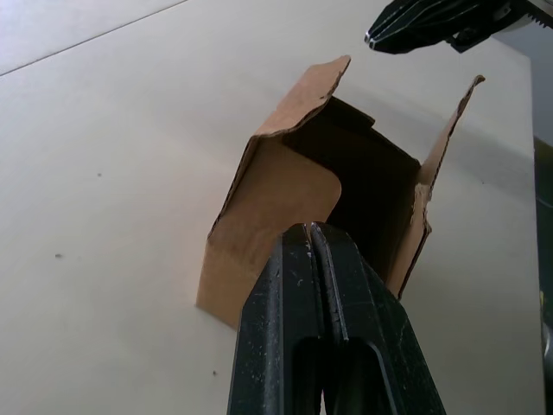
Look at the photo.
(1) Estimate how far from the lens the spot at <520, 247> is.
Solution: Approx. 26.0 cm
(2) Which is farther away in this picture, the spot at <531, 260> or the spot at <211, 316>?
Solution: The spot at <531, 260>
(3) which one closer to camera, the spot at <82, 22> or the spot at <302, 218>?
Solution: The spot at <302, 218>
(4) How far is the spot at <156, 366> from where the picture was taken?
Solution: Approx. 13.4 cm
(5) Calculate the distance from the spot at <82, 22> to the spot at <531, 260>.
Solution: Approx. 38.9 cm
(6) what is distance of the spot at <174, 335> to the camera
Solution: Approx. 14.2 cm
